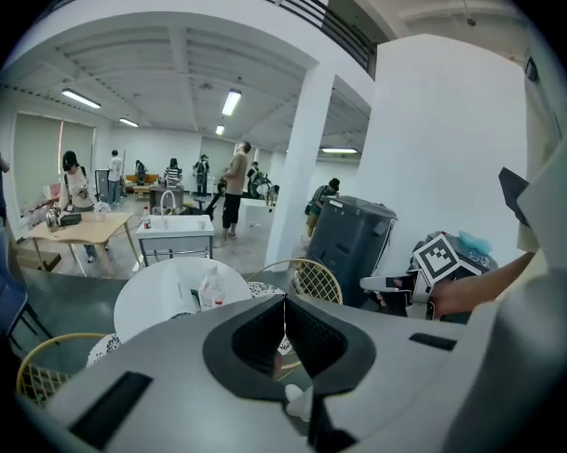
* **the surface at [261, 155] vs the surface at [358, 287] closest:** the surface at [358, 287]
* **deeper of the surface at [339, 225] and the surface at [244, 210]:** the surface at [244, 210]
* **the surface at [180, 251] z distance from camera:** 1.2 meters
